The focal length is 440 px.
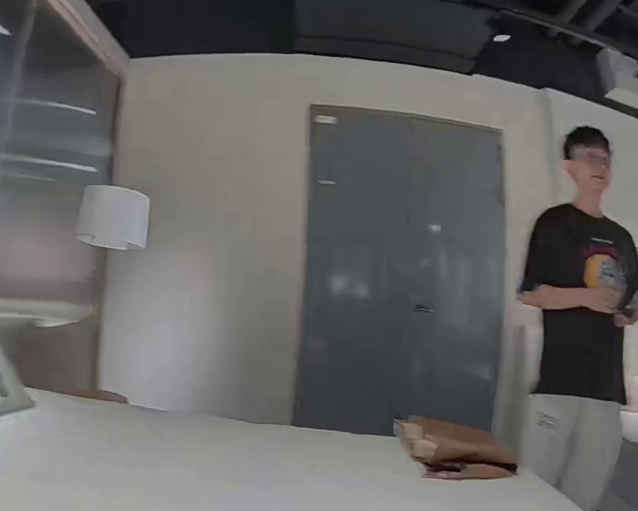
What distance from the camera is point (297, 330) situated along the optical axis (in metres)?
2.854

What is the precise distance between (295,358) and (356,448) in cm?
178.0

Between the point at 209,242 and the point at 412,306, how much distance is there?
1.434 meters

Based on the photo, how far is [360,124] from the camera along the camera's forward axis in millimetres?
3095

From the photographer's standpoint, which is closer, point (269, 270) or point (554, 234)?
point (554, 234)

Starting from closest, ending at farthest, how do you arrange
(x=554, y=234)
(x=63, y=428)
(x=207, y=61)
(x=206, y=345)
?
(x=63, y=428) → (x=554, y=234) → (x=206, y=345) → (x=207, y=61)

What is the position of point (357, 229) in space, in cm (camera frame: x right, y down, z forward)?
(26.2, -17.9, 298.8)

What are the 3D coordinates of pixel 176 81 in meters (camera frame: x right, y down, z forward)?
(-0.989, -1.357, 3.080)

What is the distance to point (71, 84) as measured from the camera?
229.9 cm

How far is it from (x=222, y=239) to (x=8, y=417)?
6.916 feet

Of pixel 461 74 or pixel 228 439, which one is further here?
pixel 461 74

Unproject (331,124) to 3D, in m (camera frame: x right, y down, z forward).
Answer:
(0.117, -0.926, 3.085)

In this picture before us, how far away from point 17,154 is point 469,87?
3060mm

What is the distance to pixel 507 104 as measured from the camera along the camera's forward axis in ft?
10.449

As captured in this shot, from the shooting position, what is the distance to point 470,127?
3136 millimetres

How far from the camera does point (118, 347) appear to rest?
8.938ft

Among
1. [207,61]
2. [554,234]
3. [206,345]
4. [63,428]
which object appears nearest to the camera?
[63,428]

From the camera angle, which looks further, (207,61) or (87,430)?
(207,61)

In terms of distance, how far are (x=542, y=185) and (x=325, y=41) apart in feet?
6.110

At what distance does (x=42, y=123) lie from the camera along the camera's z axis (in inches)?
78.87

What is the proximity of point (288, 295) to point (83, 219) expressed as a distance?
138.6 centimetres

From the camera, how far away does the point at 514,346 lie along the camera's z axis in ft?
9.607

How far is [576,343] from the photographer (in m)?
1.260
